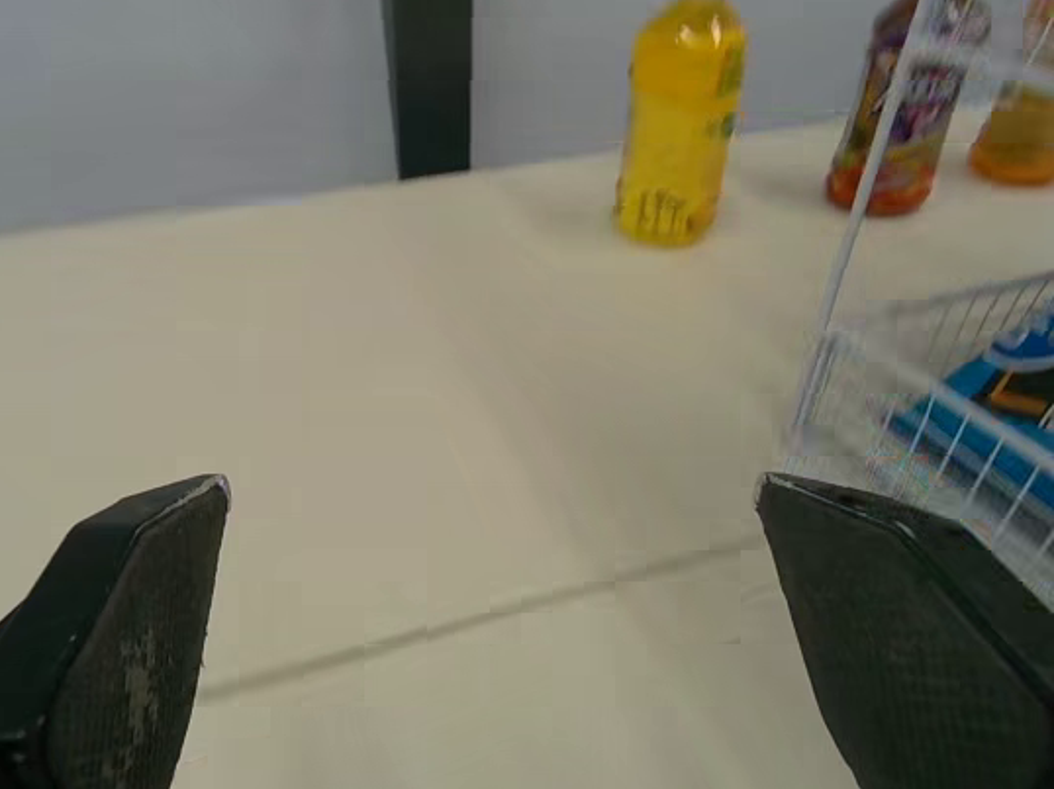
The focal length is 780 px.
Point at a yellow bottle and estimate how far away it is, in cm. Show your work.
Pixel: (690, 51)
Endpoints: (634, 93), (737, 105)
Apparent size = √((737 − 634)² + (105 − 93)²) = 104 px
True size ≈ 5.7 cm
Depth = focal length × true size / apparent size = 780 × 5.7 / 104 = 42.8 cm
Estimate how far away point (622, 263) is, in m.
0.47
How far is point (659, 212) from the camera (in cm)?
46.1
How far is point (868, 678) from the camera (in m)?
0.08
